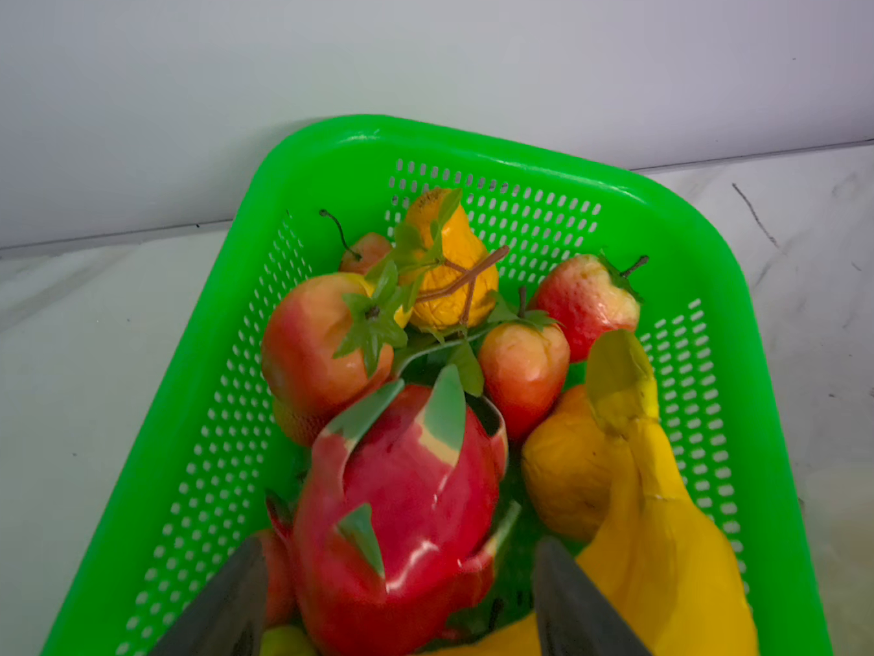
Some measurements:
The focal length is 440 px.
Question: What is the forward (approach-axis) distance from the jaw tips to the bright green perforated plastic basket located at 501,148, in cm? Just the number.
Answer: 21.1

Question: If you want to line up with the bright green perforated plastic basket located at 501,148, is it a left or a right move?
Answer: right

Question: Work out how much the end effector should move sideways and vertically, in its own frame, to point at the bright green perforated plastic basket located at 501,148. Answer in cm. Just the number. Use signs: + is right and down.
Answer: [6.0, -5.8]

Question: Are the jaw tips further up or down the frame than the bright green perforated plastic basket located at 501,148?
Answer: down

